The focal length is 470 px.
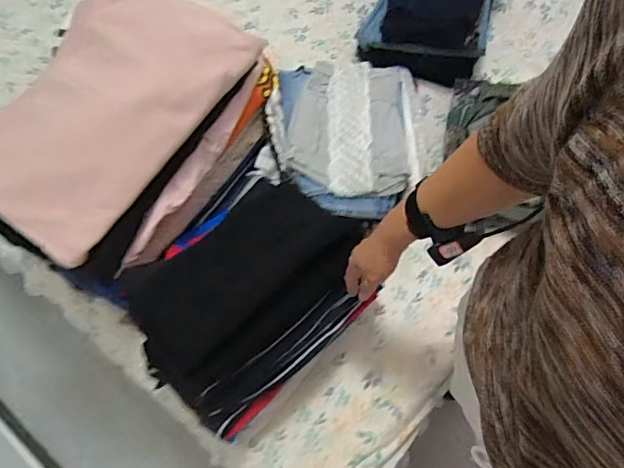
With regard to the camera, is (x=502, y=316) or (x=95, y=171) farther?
(x=95, y=171)

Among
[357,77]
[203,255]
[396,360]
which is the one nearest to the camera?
[203,255]

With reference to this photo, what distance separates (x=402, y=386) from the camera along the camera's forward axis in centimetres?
83.3

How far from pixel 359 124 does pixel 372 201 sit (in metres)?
0.17

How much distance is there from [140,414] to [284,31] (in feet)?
3.86

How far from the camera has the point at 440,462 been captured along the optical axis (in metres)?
1.20

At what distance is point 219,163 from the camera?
930 millimetres

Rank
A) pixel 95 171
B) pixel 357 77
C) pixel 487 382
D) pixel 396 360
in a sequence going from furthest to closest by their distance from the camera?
1. pixel 357 77
2. pixel 396 360
3. pixel 95 171
4. pixel 487 382

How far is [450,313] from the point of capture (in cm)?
87.2

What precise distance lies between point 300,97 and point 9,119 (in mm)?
502

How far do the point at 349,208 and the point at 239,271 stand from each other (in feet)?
0.98

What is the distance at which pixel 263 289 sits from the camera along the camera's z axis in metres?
0.68

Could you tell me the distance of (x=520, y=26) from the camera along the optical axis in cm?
114.6

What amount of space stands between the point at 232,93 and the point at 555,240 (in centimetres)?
71.5

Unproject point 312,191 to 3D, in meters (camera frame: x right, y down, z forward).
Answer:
(0.003, -0.079, 0.894)

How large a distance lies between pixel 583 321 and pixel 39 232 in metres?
0.75

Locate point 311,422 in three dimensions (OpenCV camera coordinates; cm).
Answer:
(0.0, 33.6, 81.7)

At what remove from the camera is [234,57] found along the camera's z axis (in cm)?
83.1

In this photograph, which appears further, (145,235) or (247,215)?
(145,235)

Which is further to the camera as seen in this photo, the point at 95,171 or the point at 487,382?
the point at 95,171

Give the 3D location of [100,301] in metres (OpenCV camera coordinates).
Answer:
(-0.409, 0.135, 0.949)

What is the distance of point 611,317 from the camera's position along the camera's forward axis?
0.20m

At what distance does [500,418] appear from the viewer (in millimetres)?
341
